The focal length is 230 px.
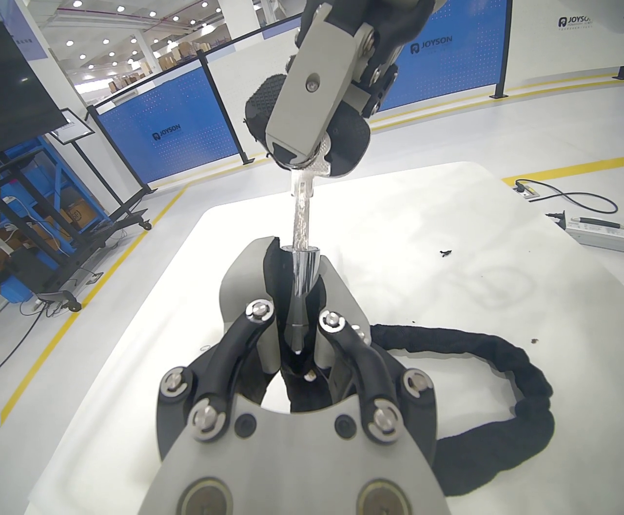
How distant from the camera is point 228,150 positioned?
2790mm

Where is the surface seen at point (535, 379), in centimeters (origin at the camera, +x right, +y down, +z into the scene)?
(17.3, 8.6, 15.6)

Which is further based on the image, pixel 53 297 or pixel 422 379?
pixel 53 297

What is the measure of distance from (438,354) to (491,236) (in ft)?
0.629

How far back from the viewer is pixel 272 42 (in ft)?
6.825

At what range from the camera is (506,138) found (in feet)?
5.317

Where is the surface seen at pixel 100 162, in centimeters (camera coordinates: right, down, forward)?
(-235.7, -118.3, 264.0)

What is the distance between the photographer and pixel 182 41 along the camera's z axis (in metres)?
2.733

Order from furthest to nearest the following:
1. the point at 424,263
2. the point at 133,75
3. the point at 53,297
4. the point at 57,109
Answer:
the point at 133,75, the point at 57,109, the point at 53,297, the point at 424,263

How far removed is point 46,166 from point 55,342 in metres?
1.812

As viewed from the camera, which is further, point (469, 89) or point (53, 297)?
point (469, 89)

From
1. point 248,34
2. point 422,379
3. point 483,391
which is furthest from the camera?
point 248,34

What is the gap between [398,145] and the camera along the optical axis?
2064mm

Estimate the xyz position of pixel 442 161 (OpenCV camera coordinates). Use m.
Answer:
(1.052, -0.731, 1.655)

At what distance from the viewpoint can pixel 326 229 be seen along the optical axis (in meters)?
0.391

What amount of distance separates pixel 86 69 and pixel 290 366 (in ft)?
13.459

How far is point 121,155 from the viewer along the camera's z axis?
2877mm

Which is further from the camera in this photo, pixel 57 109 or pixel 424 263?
pixel 57 109

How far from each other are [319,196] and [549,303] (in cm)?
38.2

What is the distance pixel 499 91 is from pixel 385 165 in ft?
5.413

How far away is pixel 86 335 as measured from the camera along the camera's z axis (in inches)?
52.00

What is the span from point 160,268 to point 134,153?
2173 mm

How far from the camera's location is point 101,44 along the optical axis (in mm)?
2479
